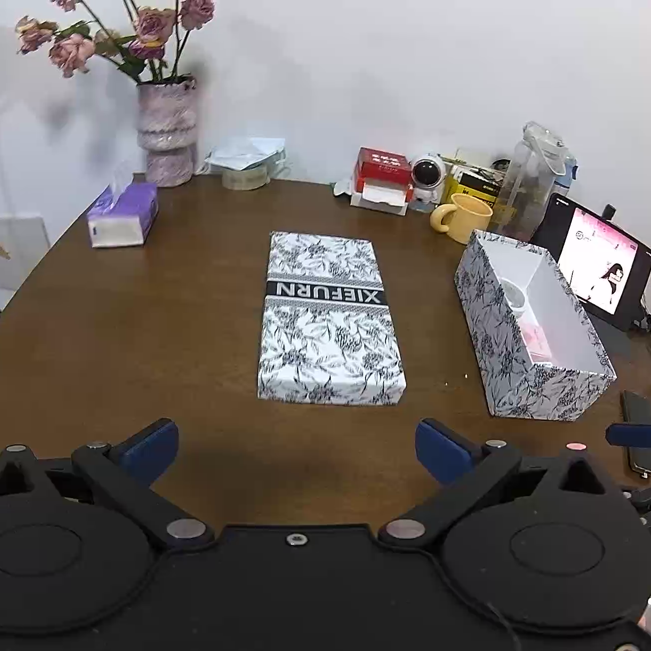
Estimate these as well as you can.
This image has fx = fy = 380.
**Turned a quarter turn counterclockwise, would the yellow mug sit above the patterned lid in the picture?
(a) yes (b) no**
a

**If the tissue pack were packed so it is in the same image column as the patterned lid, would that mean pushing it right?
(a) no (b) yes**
b

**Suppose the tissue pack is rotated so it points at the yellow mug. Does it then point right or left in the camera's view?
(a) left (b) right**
b

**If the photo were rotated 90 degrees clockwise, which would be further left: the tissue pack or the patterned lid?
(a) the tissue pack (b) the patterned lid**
b

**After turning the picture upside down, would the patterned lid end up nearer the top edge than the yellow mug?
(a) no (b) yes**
b

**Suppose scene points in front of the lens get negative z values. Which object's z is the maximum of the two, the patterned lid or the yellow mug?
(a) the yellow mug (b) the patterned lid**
b

